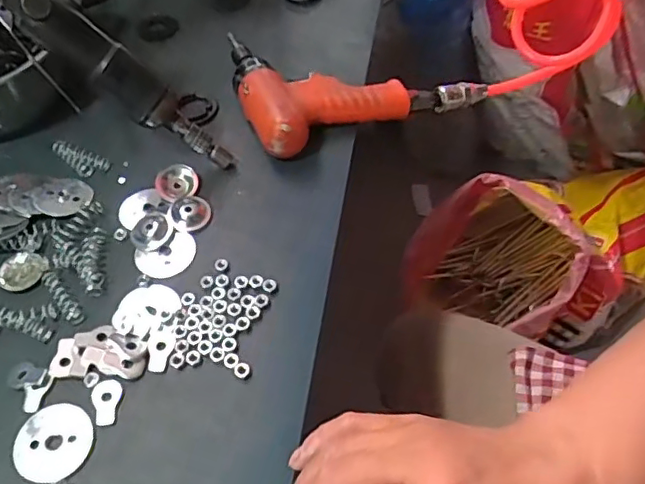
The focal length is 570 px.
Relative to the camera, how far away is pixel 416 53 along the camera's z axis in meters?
1.094

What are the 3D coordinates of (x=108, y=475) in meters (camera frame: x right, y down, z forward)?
(-0.127, 0.138, 0.326)

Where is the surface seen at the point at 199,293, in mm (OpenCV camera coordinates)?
(-89, 37, 400)

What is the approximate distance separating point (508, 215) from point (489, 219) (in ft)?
0.121

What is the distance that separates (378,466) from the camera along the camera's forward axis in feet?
0.808

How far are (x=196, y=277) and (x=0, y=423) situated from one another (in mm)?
157

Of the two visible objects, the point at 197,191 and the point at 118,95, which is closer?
the point at 118,95

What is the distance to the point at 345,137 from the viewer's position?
510mm

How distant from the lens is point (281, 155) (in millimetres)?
473

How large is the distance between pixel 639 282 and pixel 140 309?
95.5 centimetres

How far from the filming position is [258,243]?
432 mm

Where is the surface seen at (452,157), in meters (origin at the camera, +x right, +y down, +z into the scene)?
(0.291, -0.191, 1.309)

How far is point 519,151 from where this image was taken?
4.283 feet

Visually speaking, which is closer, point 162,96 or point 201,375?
point 201,375

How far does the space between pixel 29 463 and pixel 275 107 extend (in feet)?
1.036

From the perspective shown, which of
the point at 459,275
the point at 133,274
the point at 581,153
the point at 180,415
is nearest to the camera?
the point at 180,415

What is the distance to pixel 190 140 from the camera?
0.458m

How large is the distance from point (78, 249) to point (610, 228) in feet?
2.925

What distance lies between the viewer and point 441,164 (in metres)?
1.311

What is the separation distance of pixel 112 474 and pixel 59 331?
0.360 feet

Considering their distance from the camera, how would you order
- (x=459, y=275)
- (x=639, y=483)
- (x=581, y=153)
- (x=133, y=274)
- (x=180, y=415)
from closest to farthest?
(x=639, y=483) → (x=180, y=415) → (x=133, y=274) → (x=459, y=275) → (x=581, y=153)

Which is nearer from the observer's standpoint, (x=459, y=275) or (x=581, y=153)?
(x=459, y=275)

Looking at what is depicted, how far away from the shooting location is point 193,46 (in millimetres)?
597
